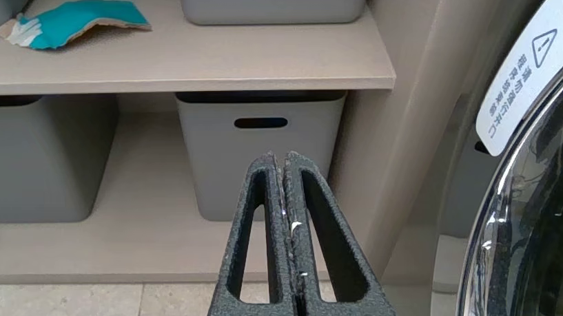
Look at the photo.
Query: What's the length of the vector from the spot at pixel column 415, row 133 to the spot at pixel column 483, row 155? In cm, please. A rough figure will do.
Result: ~19 cm.
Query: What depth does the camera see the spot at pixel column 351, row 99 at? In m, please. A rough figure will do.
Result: ~0.69 m.
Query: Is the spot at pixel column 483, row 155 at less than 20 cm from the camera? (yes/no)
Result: No.
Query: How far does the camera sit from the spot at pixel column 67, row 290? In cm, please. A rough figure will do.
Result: ~78 cm.
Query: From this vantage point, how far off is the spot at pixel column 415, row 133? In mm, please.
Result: ~497 mm.
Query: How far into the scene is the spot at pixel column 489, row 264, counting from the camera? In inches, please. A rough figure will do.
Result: ~12 in.
